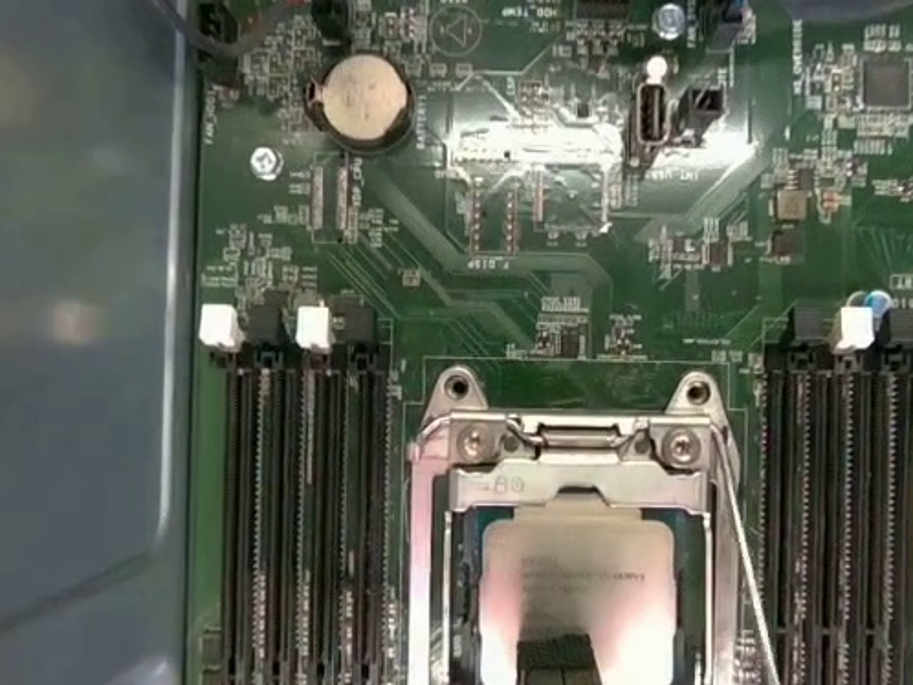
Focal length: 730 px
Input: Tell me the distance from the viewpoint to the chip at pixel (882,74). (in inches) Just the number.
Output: 6.7
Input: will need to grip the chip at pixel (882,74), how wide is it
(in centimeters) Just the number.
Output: 1.1
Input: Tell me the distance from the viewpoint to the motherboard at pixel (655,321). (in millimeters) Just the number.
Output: 170
